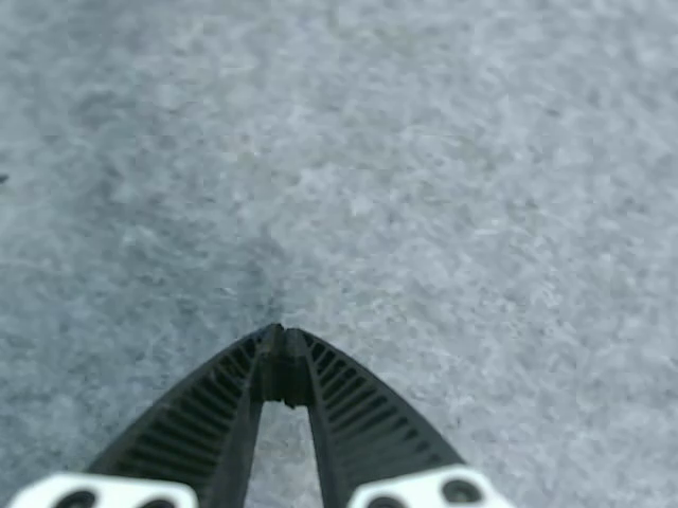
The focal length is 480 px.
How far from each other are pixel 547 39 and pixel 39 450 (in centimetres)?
18.9

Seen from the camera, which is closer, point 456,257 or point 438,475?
point 438,475

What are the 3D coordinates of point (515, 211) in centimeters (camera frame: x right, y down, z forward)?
(5.5, -1.1, 14.4)

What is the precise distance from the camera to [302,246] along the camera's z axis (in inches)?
5.45

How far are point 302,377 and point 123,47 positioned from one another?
0.111 metres

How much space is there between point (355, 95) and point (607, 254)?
0.089 meters

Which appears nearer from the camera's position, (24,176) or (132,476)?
(132,476)

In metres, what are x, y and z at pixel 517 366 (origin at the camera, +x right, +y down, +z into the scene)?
(0.053, 0.034, 0.138)

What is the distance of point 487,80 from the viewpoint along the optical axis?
0.491 ft

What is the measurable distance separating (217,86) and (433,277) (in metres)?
0.086

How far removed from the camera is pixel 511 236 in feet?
0.469

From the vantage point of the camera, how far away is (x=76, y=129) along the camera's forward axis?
0.140 metres

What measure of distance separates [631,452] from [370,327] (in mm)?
82

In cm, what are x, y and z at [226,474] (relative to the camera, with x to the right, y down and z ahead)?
(-1.8, 3.8, 8.2)

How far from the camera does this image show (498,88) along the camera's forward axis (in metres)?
0.150

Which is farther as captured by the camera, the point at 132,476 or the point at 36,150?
the point at 36,150

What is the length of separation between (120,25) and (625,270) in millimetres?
168

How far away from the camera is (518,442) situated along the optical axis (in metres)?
0.134

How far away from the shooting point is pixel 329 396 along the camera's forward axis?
0.099m

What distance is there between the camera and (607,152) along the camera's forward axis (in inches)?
5.87

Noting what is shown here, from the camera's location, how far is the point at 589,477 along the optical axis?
0.134 meters
